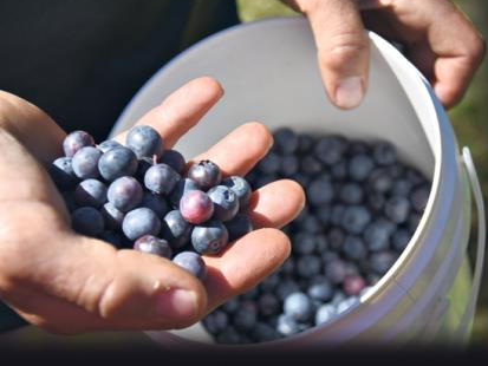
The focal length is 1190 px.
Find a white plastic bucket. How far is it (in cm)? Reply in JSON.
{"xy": [385, 113], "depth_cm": 65.1}
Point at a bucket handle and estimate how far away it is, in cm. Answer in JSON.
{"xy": [479, 246], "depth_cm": 59.2}
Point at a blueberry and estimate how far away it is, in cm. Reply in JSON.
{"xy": [117, 163], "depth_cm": 52.5}
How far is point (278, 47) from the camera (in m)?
0.628
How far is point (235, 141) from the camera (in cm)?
56.6
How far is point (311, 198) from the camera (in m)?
0.693
